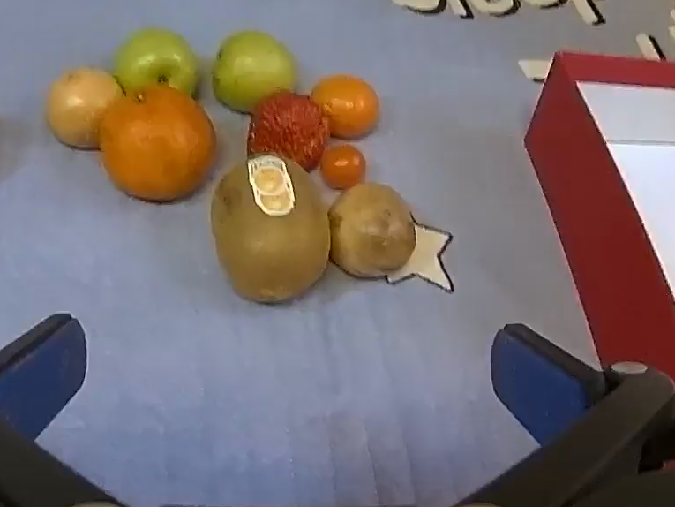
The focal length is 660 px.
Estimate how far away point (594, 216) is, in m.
0.31
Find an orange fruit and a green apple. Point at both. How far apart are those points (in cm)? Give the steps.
Orange fruit: at (158, 135), depth ≈ 30.9 cm
Green apple: at (256, 67), depth ≈ 36.7 cm
Difference across the image ≈ 6.0 cm
Depth difference = 36.7 - 30.9 = 5.8 cm
Total distance = √(difference across the image² + depth difference²) = √(6.0² + 5.8²) = 8.3 cm
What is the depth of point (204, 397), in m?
0.26
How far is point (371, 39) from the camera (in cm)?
43.8
